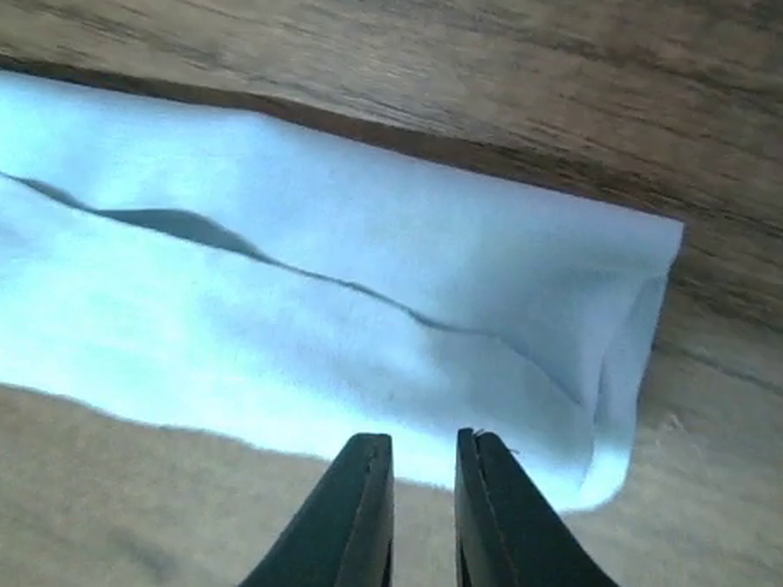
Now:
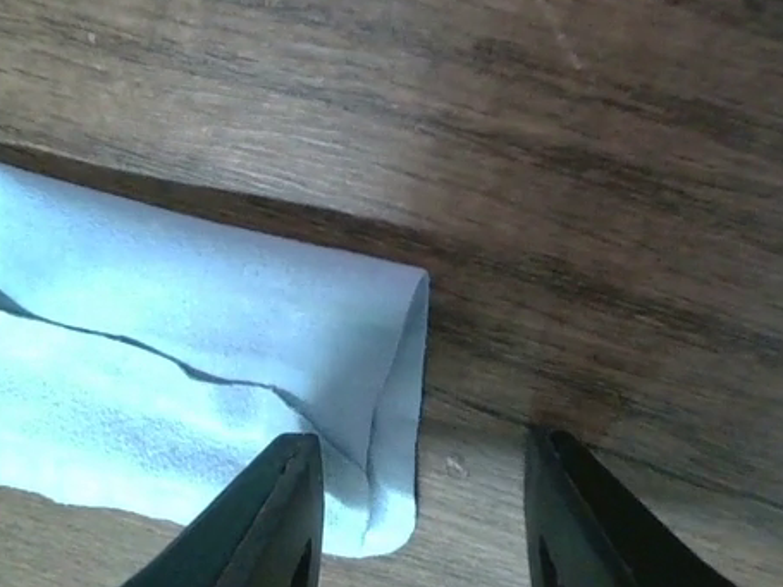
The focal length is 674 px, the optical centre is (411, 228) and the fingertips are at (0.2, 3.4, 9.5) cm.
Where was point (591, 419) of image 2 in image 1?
out of view
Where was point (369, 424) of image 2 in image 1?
[598, 373]
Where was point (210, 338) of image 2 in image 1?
[445, 286]
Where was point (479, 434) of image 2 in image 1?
[703, 389]
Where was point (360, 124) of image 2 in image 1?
[625, 80]
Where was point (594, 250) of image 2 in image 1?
out of view
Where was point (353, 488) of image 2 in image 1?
[579, 434]
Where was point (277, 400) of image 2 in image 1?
[507, 348]
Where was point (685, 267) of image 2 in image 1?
out of view
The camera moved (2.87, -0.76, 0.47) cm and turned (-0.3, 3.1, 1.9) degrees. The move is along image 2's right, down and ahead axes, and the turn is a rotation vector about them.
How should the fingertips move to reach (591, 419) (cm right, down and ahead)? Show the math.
In image 1: out of view, so can't triangulate
Depth ≈ 9.2 cm
Right of the camera = (x - centre x) * depth / focal length = (591 - 411) * 9.2 / 674 = 2.5 cm
Down from the camera = (y - centre y) * depth / focal length = (419 - 228) * 9.2 / 674 = 2.6 cm
Offset = (right, down, depth) - fingertips = (2.5, 2.6, 9.2) - (0.2, 3.4, 9.5) = (2.3, -0.8, -0.3) cm
Would closing now pinch that exact spot? maybe
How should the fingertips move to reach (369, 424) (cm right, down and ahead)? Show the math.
In image 1: (598, 373)
Lens distortion: small
With the camera's turn undone = (598, 373) rotated by (0.3, -3.1, -1.9) degrees = (564, 362)
Disparity in x = 564 - 369 = 195 px
Pixels from centre = 564 - 411 = 153 px
Depth = (focal length * move right - pixels from centre * move ahead) / disparity = (674 * 2.87 - 153 * 0.47) / 195 = (1934.38 - 71.91) / 195 = 1862.47 / 195 = 9.6 cm
Right of the camera = (x - centre x) * depth / focal length = (369 - 411) * 9.6 / 674 = -0.6 cm
Down from the camera = (y - centre y) * depth / focal length = (424 - 228) * 9.6 / 674 = 2.8 cm
Offset = (right, down, depth) - fingertips = (-0.6, 2.8, 9.6) - (0.2, 3.4, 9.5) = (-0.8, -0.6, 0.1) cm
Would closing now pinch that exact spot? yes
